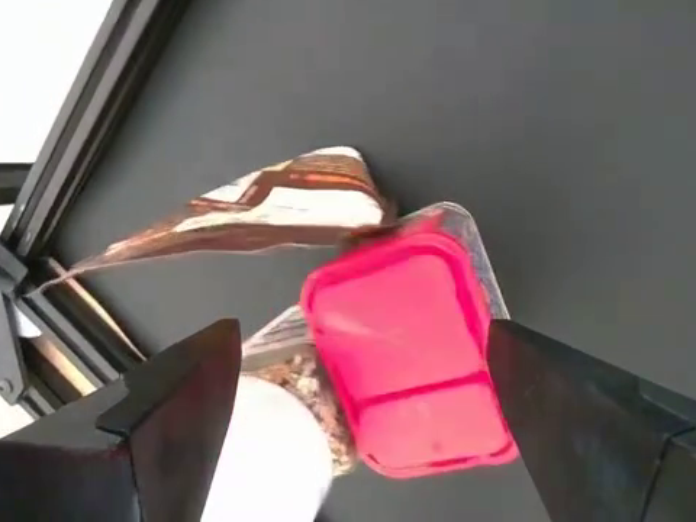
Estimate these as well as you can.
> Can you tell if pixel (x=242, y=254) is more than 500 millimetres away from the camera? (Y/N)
N
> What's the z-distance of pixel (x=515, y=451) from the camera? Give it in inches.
Roughly 5 inches
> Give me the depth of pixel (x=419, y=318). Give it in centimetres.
Roughly 12 centimetres
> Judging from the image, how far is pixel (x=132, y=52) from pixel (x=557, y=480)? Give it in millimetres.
Roughly 220 millimetres
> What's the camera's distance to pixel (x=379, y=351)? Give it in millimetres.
Roughly 125 millimetres
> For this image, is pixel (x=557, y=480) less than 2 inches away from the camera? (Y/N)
N
